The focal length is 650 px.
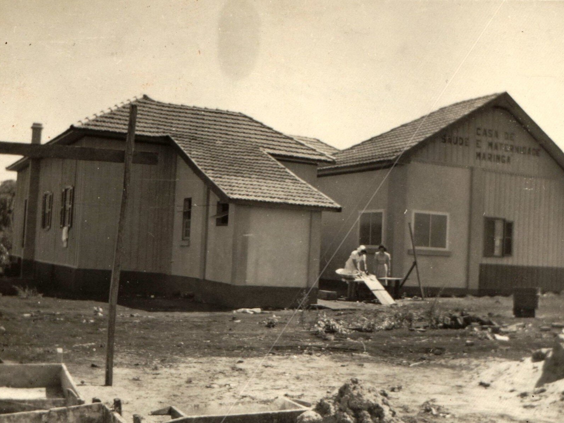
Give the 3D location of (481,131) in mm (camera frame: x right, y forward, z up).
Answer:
(5827, 19016, 2331)

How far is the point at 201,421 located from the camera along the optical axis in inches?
200

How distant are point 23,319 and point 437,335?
7418mm

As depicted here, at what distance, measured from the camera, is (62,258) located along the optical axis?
18812 millimetres

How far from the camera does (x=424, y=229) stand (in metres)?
18.6

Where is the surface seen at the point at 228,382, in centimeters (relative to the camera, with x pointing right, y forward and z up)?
(-62, 755, -198)

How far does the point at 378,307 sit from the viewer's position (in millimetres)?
15508

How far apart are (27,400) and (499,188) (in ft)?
53.5

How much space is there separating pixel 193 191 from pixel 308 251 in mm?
3596

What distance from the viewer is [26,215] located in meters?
23.1

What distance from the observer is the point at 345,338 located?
429 inches

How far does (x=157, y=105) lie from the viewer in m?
18.9

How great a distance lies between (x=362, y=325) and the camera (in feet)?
39.9

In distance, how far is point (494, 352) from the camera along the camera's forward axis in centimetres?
937

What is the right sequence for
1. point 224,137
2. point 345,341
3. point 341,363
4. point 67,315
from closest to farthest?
point 341,363 → point 345,341 → point 67,315 → point 224,137

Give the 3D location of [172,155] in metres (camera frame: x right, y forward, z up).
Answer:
(-3.03, 18.11, 1.56)

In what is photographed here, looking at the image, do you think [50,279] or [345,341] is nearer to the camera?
[345,341]

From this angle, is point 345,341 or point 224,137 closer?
point 345,341

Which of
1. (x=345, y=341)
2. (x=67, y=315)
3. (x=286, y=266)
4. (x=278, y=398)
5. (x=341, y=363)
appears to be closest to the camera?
(x=278, y=398)

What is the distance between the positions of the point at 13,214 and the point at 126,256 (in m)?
12.0

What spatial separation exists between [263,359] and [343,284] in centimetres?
1117

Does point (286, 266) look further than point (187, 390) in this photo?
Yes

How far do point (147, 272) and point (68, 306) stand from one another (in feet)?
12.7
